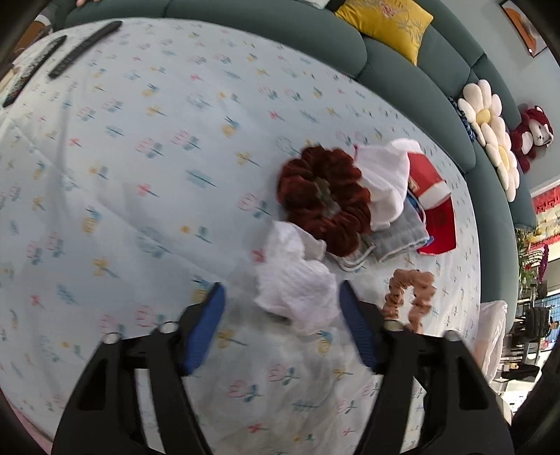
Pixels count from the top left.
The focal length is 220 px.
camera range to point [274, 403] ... 5 inches
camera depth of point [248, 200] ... 6 inches
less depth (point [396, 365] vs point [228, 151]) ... point [396, 365]
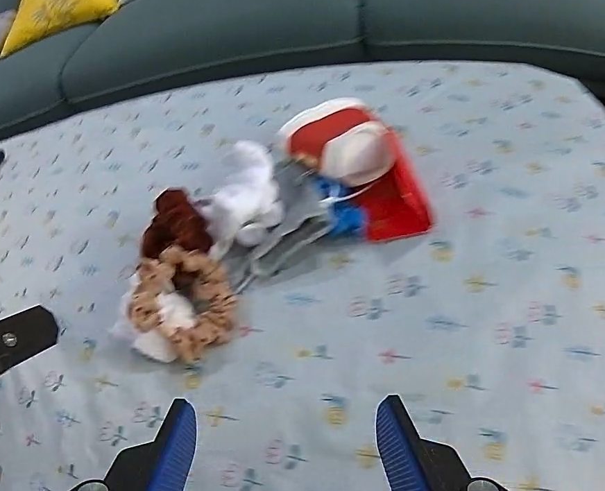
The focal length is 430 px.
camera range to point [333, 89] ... 17 inches
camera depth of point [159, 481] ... 3 inches
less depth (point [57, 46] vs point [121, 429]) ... point [121, 429]
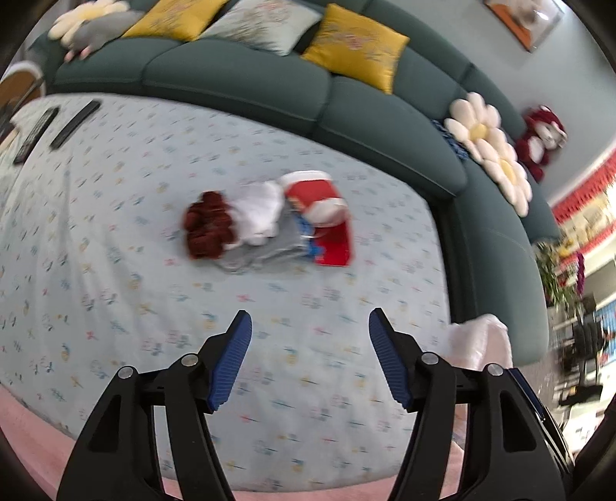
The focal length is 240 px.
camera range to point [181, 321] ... 9 inches
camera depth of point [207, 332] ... 9 inches
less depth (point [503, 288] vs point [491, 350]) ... point [491, 350]
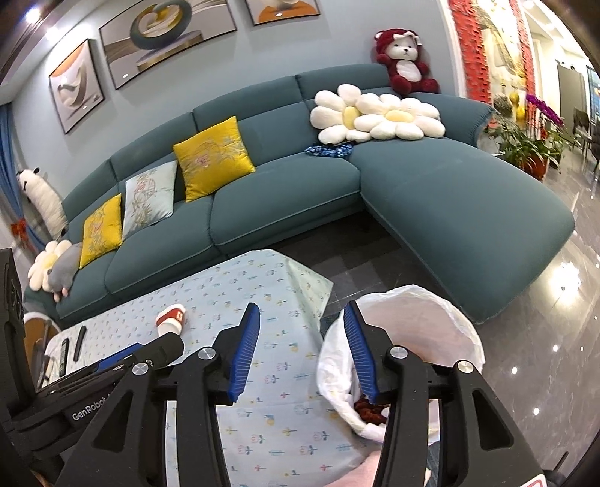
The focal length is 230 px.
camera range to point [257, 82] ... 49 inches
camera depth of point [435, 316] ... 14 inches
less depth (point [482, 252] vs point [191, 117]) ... point [482, 252]
